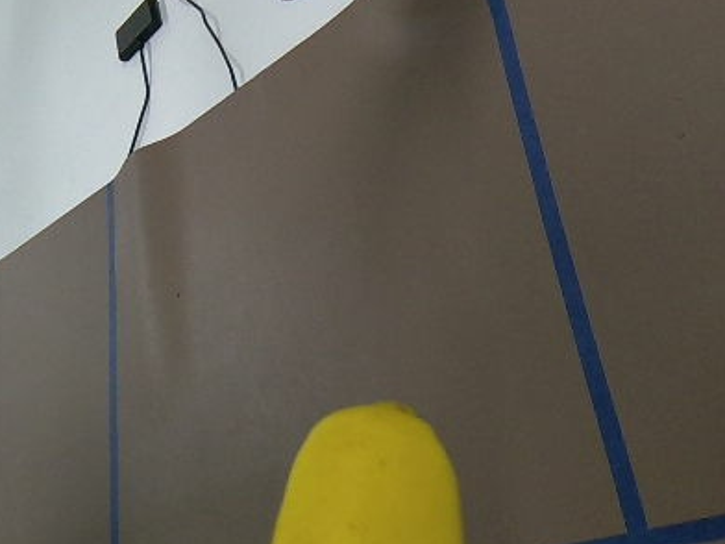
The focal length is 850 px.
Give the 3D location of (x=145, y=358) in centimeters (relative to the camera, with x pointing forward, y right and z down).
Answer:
(67.8, -17.6, 7.0)

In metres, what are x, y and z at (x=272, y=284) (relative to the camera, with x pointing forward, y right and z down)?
(0.606, -0.064, 0.009)

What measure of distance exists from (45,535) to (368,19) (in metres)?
0.496

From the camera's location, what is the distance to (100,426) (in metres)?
0.692

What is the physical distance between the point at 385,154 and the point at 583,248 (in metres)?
0.161

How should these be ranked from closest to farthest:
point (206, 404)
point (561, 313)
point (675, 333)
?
1. point (675, 333)
2. point (561, 313)
3. point (206, 404)

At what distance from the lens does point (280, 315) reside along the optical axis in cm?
59.2

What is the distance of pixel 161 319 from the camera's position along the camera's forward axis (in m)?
0.677

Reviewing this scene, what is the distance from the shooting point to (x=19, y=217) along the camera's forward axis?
1116 mm

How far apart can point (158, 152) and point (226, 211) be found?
126 millimetres

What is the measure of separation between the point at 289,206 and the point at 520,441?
25.2 centimetres

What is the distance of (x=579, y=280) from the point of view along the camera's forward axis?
459 millimetres

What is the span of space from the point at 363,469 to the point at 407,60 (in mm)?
446

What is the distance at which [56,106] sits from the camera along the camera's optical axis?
1.132 metres

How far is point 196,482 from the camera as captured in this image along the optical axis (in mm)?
599

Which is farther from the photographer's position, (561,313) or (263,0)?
(263,0)

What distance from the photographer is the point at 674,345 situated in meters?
0.419

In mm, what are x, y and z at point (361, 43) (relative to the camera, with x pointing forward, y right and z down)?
(613, -1, -161)

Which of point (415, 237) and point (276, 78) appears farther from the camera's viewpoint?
point (276, 78)

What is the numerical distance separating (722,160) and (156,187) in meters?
0.462

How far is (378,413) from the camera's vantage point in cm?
19.0

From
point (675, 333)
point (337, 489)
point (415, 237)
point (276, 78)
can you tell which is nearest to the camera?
point (337, 489)

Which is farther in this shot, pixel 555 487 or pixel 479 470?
pixel 479 470
